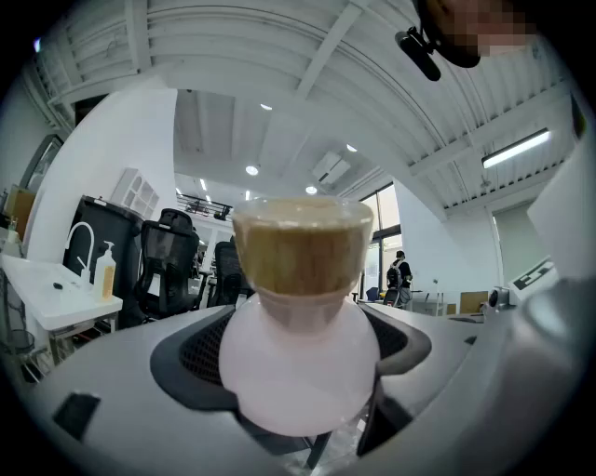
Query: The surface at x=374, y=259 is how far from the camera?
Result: 14.7 feet.
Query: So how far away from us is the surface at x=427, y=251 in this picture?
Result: 8.7 feet.
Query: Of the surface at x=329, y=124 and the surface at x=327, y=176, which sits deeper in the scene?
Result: The surface at x=327, y=176.
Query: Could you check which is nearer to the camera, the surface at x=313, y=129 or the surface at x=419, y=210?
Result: The surface at x=419, y=210.
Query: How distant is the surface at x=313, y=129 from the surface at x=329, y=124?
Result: 11.1 feet.
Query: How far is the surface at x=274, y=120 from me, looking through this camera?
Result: 12.1 feet.
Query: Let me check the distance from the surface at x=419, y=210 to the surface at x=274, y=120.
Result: 16.4 feet.
